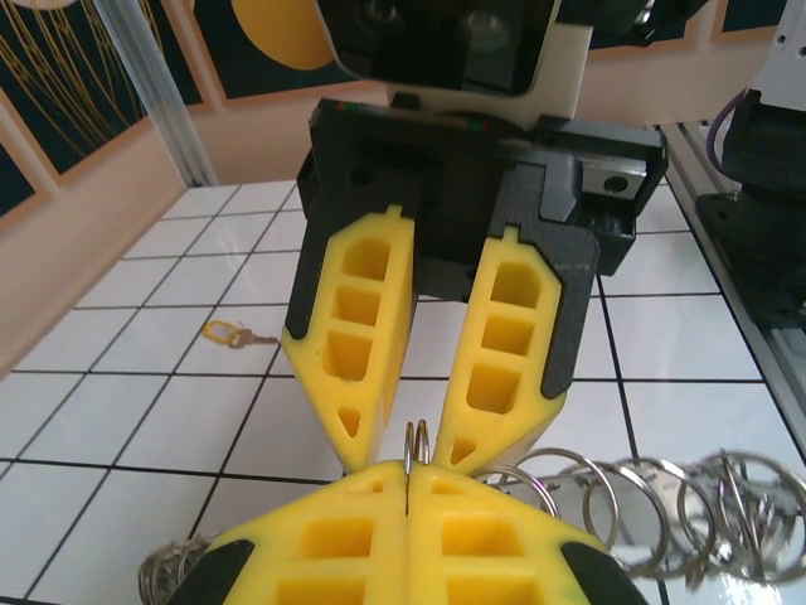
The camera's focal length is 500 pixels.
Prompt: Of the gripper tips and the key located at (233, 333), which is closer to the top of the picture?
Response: The key located at (233, 333) is closer to the top edge than the gripper tips.

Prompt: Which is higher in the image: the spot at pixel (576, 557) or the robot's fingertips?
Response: The robot's fingertips are higher in the image.

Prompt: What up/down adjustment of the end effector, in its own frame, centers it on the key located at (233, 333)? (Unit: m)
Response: The gripper's vertical error to the key located at (233, 333), expressed in its own frame, is 0.177 m down.

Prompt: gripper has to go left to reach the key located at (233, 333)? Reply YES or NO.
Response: YES

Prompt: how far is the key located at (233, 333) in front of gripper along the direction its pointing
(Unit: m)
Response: The approach depth from the fingertips to the key located at (233, 333) is about 0.369 m.

